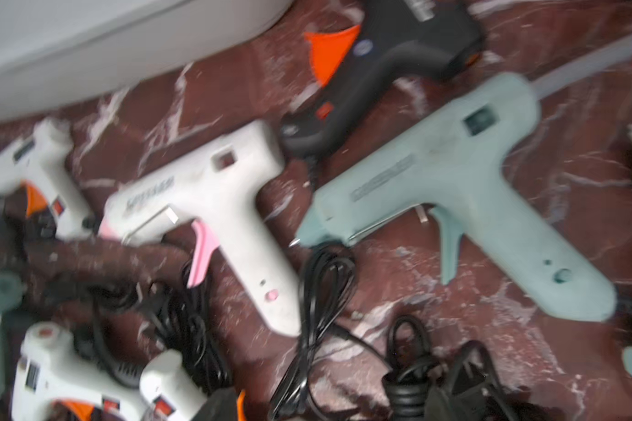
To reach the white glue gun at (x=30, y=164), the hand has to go left.
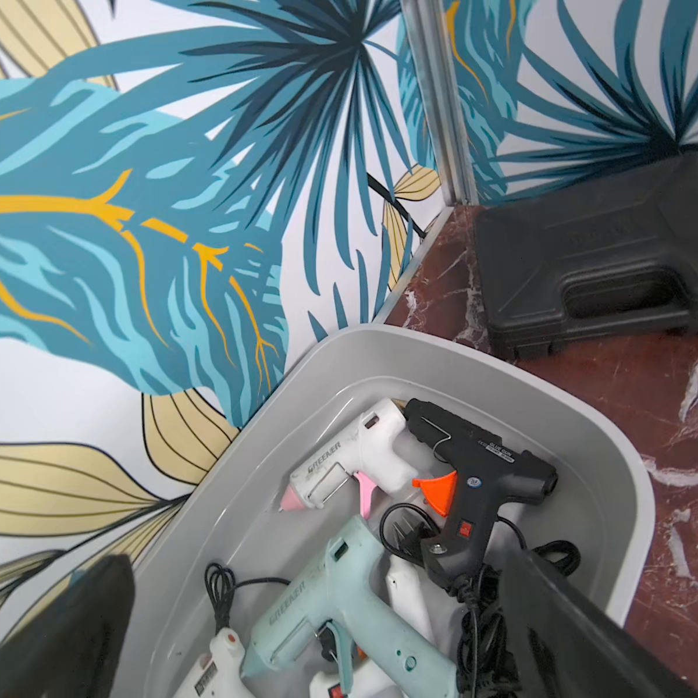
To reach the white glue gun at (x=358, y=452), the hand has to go right.
